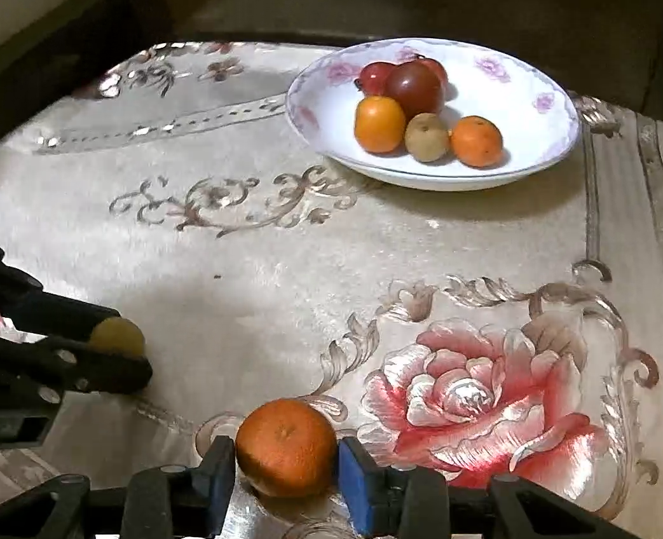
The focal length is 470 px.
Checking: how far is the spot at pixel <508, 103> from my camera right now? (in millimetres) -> 300
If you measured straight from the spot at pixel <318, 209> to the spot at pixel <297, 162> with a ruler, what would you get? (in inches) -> 1.9
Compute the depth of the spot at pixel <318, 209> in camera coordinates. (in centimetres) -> 26.0
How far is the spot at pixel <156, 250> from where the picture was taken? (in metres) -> 0.248
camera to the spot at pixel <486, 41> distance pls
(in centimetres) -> 33.3
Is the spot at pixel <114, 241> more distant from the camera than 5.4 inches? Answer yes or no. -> yes
